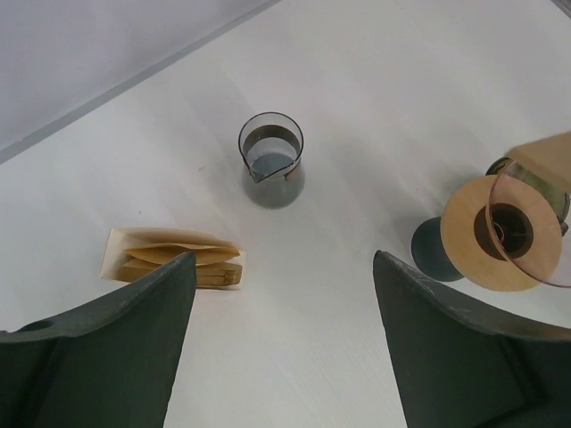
<question>Distance of the dripper at x=500, y=234 from the lens?</question>
<answer>approximately 354 mm</answer>
<question>Along the viewing direction, how far away is the spot at x=462, y=390?</question>
<answer>approximately 75 mm</answer>
<question>Between the spot at x=50, y=65 and the spot at x=486, y=327, which is at greater depth?</question>
<answer>the spot at x=50, y=65</answer>
<question>How far is the spot at x=95, y=327 from me, looking through this camera?</question>
<answer>approximately 72 mm</answer>
<question>Compute the depth of the spot at x=314, y=127 in camera coordinates.</question>
<answer>approximately 528 mm</answer>
<question>Given 920 mm, is the spot at x=348, y=300 nearer the camera than that? (yes/no)</question>
<answer>yes</answer>
<question>How far away does the spot at x=474, y=288 sit from the point where this was shot?</question>
<answer>approximately 478 mm</answer>
<question>The dripper at x=500, y=234 to the spot at x=474, y=288, how far?</question>
<answer>approximately 153 mm</answer>
